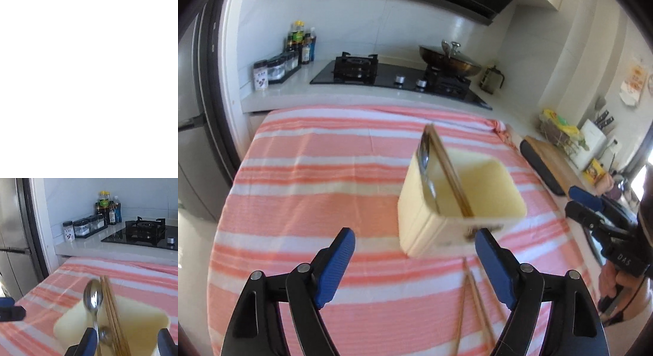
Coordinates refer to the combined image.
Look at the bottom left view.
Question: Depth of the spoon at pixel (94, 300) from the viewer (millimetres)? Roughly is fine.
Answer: Roughly 293 millimetres from the viewpoint.

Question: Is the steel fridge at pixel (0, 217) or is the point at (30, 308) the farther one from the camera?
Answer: The steel fridge at pixel (0, 217) is more distant.

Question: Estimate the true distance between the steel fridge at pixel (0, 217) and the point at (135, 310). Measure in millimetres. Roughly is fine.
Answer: About 1209 millimetres.

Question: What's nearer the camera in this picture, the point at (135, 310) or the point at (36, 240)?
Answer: The point at (135, 310) is the nearer one.

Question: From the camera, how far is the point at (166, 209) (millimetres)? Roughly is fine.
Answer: Around 958 millimetres.

